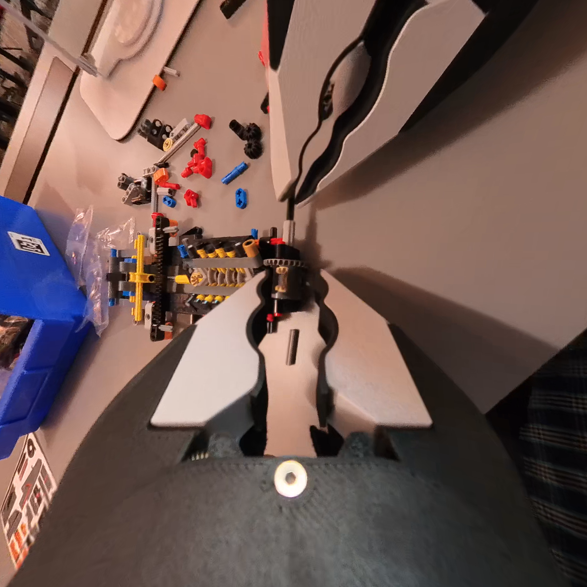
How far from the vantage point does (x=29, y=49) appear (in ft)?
9.12

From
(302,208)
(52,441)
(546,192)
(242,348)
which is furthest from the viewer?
(52,441)

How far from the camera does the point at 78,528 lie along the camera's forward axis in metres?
0.04

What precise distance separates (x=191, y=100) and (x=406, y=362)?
288 millimetres

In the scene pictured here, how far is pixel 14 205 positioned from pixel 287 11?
48.1 cm

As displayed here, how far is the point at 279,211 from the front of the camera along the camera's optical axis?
0.603 ft

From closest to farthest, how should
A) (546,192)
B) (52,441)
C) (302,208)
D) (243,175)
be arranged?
(546,192) → (302,208) → (243,175) → (52,441)

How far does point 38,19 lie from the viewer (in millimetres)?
2640

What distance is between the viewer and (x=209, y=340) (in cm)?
8.6

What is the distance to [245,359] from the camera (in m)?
0.08

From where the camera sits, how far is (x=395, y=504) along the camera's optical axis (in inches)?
1.78

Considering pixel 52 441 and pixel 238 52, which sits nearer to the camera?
pixel 238 52

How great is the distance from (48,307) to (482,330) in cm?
34.5

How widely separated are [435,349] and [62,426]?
1.301 ft

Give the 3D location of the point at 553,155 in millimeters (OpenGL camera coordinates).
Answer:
(116, 62, -118)

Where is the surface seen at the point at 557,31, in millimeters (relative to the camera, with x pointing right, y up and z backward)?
(120, 120, -121)

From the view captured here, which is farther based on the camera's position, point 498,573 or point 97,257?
point 97,257

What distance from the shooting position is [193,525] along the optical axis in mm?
43

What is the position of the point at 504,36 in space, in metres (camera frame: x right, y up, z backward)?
(0.076, 0.092, -0.095)

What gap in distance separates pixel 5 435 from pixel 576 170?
0.50 meters

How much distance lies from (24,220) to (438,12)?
48.4cm

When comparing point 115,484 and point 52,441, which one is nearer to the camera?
point 115,484

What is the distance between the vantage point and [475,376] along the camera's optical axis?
12.2 cm
